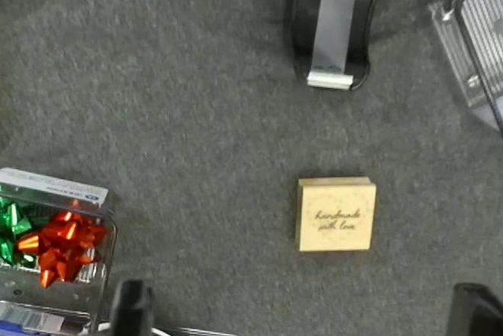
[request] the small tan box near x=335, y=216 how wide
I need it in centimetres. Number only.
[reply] 5.6
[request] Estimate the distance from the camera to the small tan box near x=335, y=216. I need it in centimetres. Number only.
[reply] 40.1
